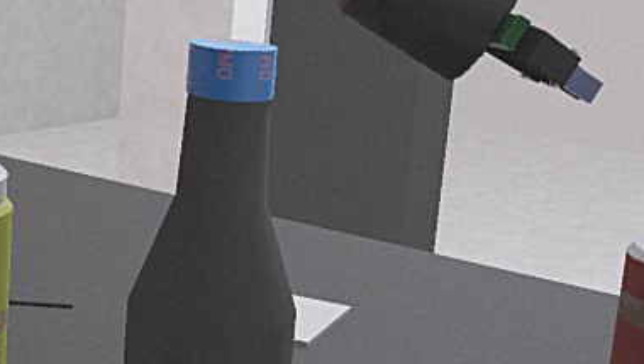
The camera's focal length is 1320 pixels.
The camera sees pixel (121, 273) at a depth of 960 millimetres.
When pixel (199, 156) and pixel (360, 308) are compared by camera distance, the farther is pixel (360, 308).
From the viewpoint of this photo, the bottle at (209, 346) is 442 millimetres away.
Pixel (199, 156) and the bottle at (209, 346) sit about 64 millimetres from each other.
